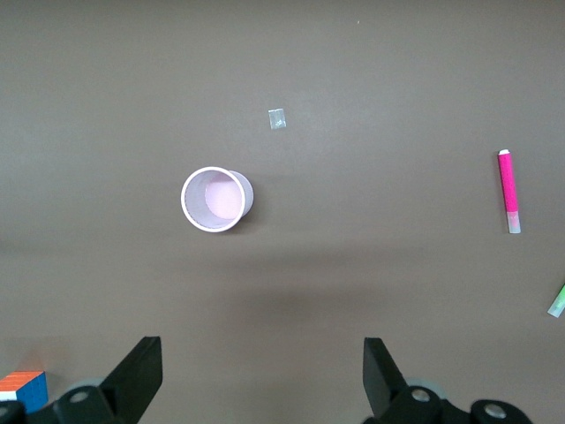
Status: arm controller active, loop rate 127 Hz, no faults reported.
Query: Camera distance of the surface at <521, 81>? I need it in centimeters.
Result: About 50.4 cm.
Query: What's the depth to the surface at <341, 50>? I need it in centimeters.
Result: I'd say 51.5 cm.
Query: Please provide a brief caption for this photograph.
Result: Assorted small objects on a grey surface
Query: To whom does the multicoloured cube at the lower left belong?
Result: The owner of the cube cannot be determined from the photo.
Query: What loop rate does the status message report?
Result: 127 Hz
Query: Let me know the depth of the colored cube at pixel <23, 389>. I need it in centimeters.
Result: 58.3 cm or so.
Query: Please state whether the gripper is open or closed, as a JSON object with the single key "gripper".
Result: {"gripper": "open"}
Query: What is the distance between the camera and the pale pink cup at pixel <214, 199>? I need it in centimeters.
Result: It's roughly 54.4 cm from the lens.
